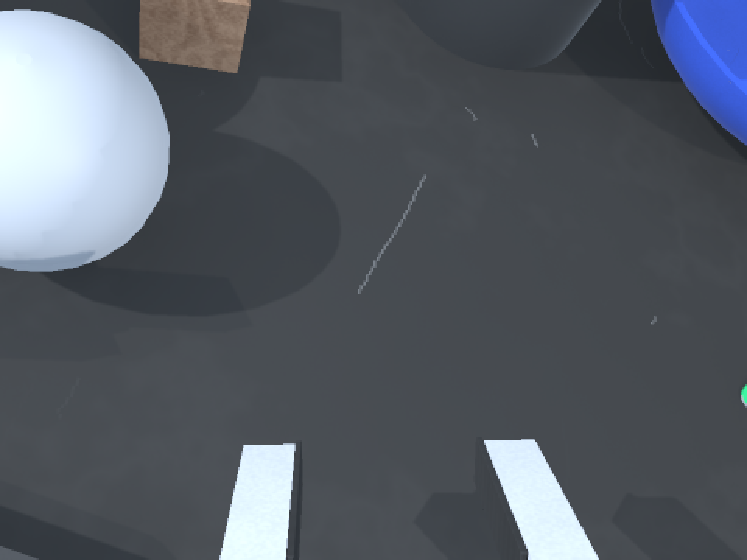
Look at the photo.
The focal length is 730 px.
Operator: Is the ball still farther away than 1.1cm along the line the tool tip is pointing? True or false?
Robot: True
Operator: Is the ball located on the left relative to the gripper in this image? True or false?
Robot: True
Operator: i need the depth for the point at [39, 213]
Report lengths in cm. No need to be exact. Leave out the unit.
Robot: 14
